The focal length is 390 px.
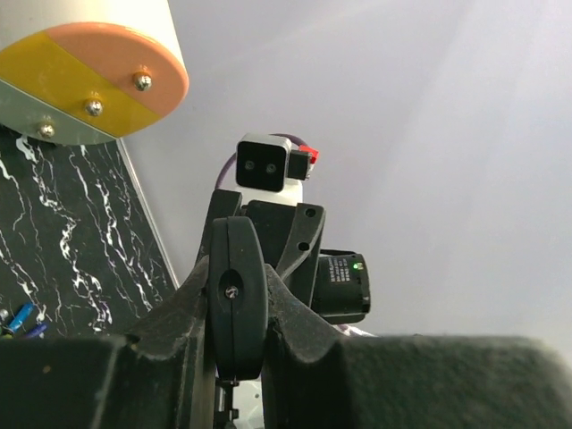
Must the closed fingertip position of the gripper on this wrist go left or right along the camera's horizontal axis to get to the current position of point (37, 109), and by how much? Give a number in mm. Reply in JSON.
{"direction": "left", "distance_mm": 282}

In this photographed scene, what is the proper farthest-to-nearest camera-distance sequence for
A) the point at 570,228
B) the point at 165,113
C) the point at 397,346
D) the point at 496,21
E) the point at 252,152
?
1. the point at 570,228
2. the point at 496,21
3. the point at 165,113
4. the point at 252,152
5. the point at 397,346

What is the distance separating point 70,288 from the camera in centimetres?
50.8

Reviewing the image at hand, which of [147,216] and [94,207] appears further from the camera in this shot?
[147,216]

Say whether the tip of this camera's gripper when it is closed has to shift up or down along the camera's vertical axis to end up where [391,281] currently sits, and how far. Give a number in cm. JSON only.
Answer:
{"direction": "down", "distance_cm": 11.4}

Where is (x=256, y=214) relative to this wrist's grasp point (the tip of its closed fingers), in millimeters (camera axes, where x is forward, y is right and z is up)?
(148, -5, 19)

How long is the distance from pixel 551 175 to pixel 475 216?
13.2cm

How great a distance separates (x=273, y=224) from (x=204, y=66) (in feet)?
1.871

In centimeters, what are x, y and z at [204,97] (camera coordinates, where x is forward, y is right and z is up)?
(76.5, -16.5, 23.4)

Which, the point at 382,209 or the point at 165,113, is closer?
the point at 165,113

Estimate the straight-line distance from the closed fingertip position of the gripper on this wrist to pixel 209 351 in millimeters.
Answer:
60

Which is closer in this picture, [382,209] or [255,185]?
[255,185]

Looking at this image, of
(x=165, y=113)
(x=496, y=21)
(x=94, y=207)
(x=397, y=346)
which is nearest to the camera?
(x=397, y=346)

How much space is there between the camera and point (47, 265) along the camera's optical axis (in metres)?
0.481

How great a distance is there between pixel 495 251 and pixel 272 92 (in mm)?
511

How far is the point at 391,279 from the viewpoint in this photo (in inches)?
31.38

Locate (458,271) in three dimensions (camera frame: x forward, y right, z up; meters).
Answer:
(0.773, 0.328, -0.109)

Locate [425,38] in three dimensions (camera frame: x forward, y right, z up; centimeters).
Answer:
(67.9, 23.4, 29.6)

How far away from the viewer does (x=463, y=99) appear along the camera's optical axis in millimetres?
693

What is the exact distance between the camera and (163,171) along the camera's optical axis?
816 millimetres

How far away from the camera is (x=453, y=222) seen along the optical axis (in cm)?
75.0

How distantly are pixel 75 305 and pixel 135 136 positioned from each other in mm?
422

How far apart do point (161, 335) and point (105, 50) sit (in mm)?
404

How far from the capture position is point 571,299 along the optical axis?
2.475 ft

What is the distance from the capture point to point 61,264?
505 millimetres

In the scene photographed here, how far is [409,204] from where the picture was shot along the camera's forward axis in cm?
75.2

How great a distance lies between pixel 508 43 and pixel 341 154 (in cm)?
31.2
